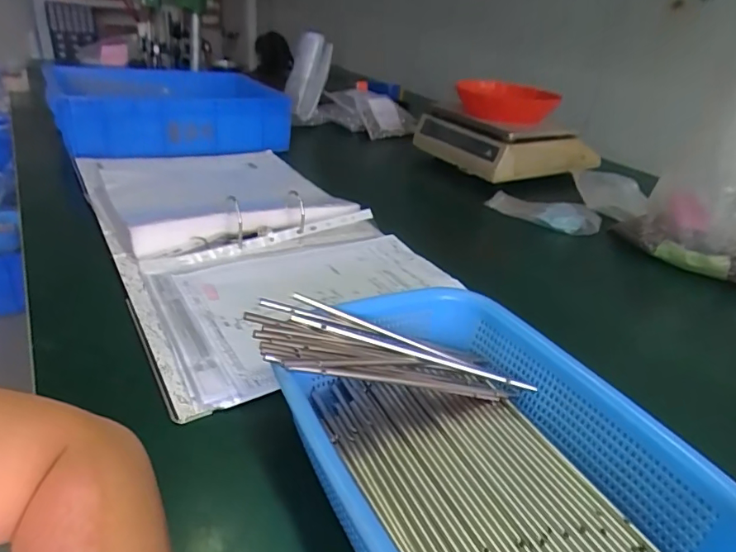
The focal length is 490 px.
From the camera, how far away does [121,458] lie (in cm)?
26.4

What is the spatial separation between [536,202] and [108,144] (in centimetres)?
70.1

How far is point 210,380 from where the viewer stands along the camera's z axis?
0.391 metres

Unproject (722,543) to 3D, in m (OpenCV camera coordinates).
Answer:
(0.200, 0.151, 0.274)

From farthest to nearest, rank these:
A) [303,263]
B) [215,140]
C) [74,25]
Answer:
[74,25] → [215,140] → [303,263]

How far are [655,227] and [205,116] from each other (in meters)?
0.727

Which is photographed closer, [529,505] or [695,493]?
[695,493]

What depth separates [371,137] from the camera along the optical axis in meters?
1.065

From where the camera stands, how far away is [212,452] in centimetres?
35.1

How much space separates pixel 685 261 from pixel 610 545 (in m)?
0.516

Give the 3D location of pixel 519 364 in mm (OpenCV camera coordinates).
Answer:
(125, 73, 401)

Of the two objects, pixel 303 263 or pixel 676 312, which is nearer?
pixel 303 263

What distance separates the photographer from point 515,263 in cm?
87.7

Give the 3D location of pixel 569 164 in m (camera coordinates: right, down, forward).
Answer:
(0.394, -0.219, 0.949)

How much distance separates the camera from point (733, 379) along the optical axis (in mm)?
733

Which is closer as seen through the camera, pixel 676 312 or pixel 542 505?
pixel 542 505

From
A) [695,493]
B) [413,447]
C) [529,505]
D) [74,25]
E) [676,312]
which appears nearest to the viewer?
[695,493]

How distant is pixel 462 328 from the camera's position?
1.432ft

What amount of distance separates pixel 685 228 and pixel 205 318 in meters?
0.647

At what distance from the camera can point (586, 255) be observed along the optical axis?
2.589ft

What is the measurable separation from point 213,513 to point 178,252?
0.998 feet

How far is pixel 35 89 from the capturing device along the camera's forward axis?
0.954m

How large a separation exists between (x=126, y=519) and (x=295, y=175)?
0.611 meters
